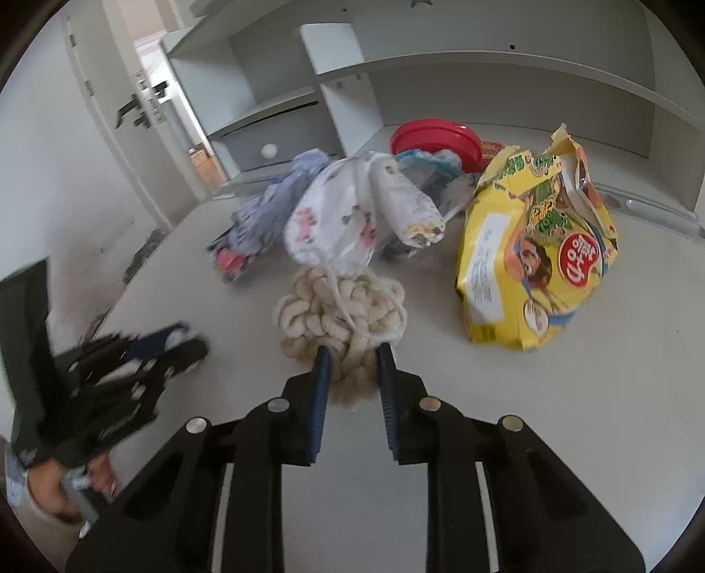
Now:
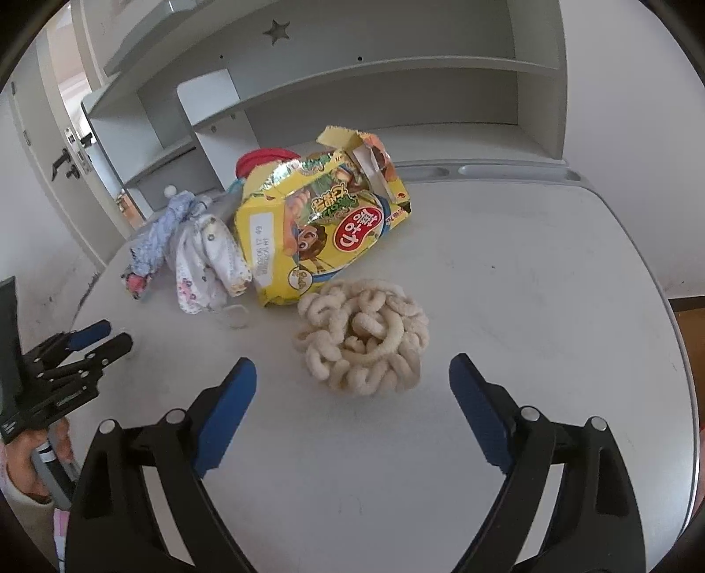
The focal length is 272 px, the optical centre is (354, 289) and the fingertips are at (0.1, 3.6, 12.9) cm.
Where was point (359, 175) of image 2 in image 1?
[562, 189]
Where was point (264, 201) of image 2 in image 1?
[505, 198]
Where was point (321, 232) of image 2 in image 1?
[542, 254]
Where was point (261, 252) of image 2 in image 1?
[478, 265]
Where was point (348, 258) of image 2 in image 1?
[580, 298]
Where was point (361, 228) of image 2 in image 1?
[583, 260]
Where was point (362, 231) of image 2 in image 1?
[585, 264]
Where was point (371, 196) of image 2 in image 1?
[581, 220]
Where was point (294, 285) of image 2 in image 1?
[532, 326]
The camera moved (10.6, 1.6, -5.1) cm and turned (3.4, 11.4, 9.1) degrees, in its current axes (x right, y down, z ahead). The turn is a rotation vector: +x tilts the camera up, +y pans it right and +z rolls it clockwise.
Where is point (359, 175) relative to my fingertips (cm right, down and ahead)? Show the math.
In image 1: (562, 189)
Lens distortion: too large to triangulate
Estimated depth ≈ 22.6 cm
Right of the camera ≈ 0.5 cm
Down from the camera ≈ -10.1 cm
From the fingertips = (right, down, depth) − fingertips = (0.5, -10.1, 22.6) − (0.1, 3.6, 12.9) = (0.4, -13.7, 9.7) cm
Between the fingers? no
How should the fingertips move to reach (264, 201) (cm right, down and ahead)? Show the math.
In image 1: (505, 198)
Lens distortion: too large to triangulate
Estimated depth ≈ 17.7 cm
Right of the camera ≈ -6.3 cm
Down from the camera ≈ -6.2 cm
From the fingertips = (right, down, depth) − fingertips = (-6.3, -6.2, 17.7) − (0.1, 3.6, 12.9) = (-6.4, -9.8, 4.8) cm
Between the fingers? no
